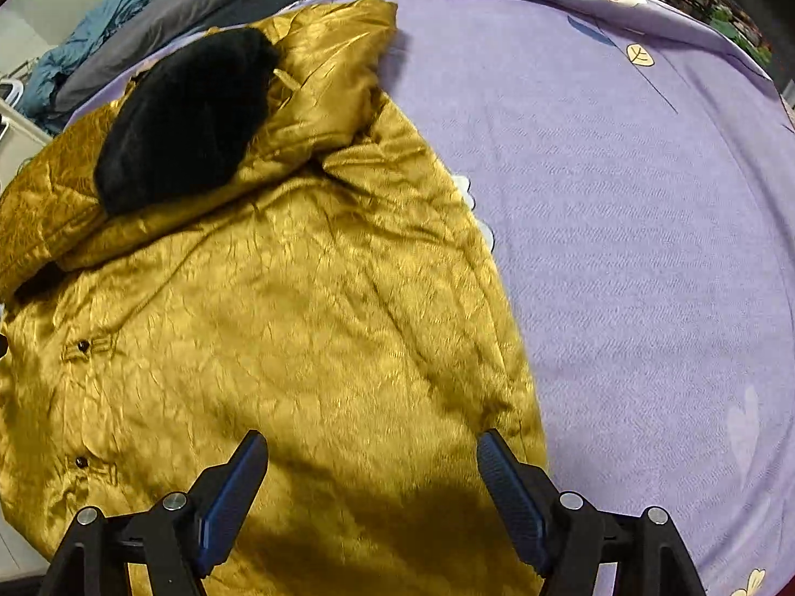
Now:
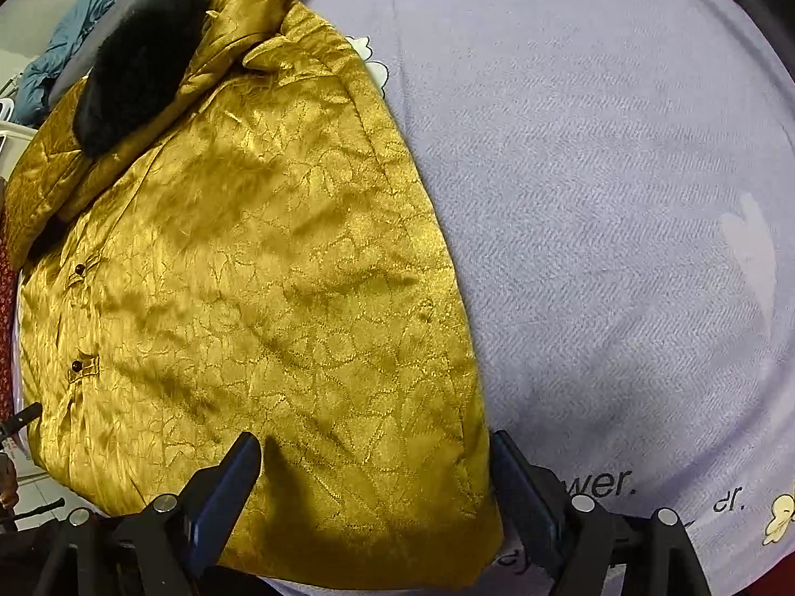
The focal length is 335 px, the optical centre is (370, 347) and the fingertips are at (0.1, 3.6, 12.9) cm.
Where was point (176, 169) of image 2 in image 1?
[227, 277]
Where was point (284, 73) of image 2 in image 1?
[380, 199]
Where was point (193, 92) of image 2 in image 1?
[255, 180]
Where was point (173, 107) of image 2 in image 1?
[227, 190]
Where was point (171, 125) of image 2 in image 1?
[218, 210]
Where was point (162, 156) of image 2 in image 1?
[205, 249]
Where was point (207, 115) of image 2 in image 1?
[272, 217]
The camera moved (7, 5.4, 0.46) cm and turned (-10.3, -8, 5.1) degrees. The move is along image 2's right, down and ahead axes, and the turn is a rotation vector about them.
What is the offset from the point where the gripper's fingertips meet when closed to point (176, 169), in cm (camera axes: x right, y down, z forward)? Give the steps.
Match in image 1: (227, 277)
Lens distortion: too large to triangulate
Depth by eye ~ 17.4 cm
Right of the camera ~ -13.1 cm
Down from the camera ~ -12.1 cm
From the fingertips = (right, down, depth) - fingertips = (-13.1, -12.1, 17.4) - (0.1, 3.6, 12.9) = (-13.2, -15.7, 4.5) cm
Between the fingers? no
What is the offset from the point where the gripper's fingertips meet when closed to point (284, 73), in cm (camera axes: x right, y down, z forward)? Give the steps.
Match in image 1: (380, 199)
Lens distortion: too large to triangulate
Depth by eye ~ 14.2 cm
Right of the camera ~ -5.0 cm
Down from the camera ~ -16.2 cm
From the fingertips = (right, down, depth) - fingertips = (-5.0, -16.2, 14.2) - (0.1, 3.6, 12.9) = (-5.1, -19.8, 1.3) cm
Between the fingers? no
